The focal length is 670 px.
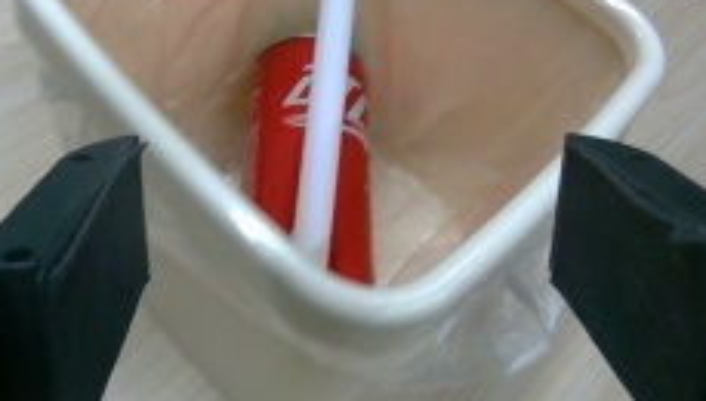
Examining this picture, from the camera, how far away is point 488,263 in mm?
160

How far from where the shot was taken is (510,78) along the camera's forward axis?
26.8 cm

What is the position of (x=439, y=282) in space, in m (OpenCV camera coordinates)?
(0.019, 0.018, 0.152)

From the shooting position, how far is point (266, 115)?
0.272 m

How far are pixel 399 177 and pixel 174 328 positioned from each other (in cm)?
13.5

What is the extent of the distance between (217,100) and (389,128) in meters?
0.087

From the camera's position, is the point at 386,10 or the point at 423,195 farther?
the point at 423,195

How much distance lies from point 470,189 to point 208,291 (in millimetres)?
156

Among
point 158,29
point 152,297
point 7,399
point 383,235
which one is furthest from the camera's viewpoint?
point 383,235

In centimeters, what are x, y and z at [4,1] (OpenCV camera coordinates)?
(-20.0, -11.3, 35.8)

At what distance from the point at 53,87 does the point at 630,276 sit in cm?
16.1

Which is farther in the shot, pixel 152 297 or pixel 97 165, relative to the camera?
pixel 152 297

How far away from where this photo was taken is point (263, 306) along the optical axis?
16.1cm

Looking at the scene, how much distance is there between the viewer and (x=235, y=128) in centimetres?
32.1

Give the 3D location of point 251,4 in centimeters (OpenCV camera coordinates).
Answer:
(-4.3, -8.3, 27.4)

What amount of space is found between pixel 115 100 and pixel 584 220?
11.2 cm

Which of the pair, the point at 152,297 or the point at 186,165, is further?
the point at 152,297

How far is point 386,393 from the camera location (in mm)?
291

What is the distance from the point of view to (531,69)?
258 millimetres

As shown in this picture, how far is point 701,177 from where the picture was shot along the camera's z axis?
1.294 ft

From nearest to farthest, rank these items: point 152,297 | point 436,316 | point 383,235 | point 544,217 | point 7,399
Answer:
point 7,399, point 436,316, point 544,217, point 152,297, point 383,235

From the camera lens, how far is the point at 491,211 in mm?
313

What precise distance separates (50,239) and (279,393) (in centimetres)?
16.7
